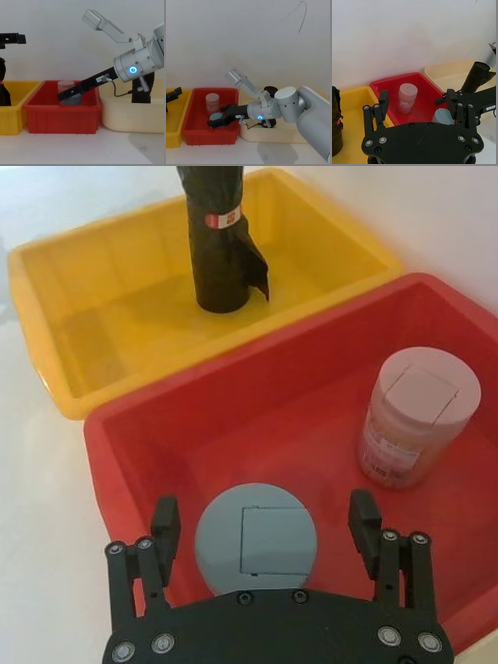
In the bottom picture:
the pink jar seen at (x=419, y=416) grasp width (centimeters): 4.6
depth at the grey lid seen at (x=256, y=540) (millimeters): 159
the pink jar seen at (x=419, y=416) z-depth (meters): 0.191
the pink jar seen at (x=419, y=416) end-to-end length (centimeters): 8.4
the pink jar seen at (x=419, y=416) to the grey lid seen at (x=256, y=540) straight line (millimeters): 96
